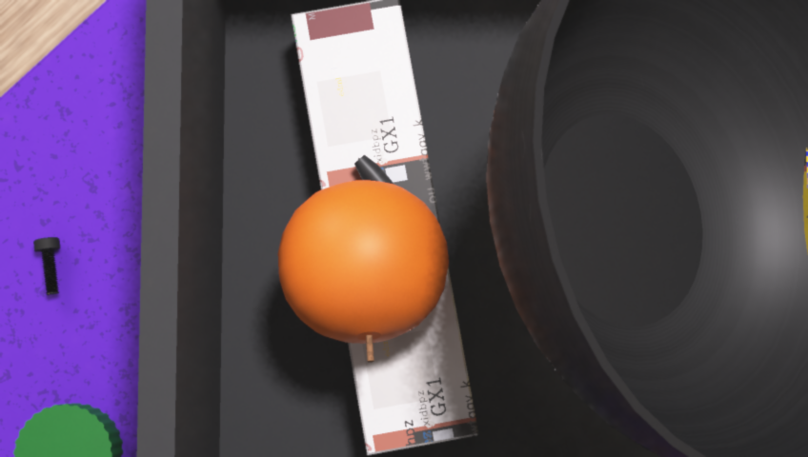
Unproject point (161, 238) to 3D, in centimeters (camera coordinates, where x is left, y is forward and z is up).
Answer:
(8.7, 47.7, -0.4)

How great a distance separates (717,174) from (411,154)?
0.415 ft

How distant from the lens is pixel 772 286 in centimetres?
50.7

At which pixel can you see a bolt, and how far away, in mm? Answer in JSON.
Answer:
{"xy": [49, 262], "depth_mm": 588}

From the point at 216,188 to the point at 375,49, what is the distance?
91 mm

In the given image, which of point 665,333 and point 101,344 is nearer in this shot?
point 665,333

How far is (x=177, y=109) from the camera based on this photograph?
48.2 centimetres

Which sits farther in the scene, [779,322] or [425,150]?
[425,150]

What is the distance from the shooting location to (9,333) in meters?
0.593

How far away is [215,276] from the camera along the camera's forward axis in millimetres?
573

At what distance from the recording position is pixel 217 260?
57.9 cm

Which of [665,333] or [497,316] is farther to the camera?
[497,316]

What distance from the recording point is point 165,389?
471mm

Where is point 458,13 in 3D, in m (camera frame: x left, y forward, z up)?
(-0.025, 0.606, 0.098)

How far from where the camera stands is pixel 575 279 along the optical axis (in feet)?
1.548

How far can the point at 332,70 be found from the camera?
563 mm

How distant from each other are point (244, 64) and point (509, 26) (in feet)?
0.399

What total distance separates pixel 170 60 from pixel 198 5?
1.95 inches
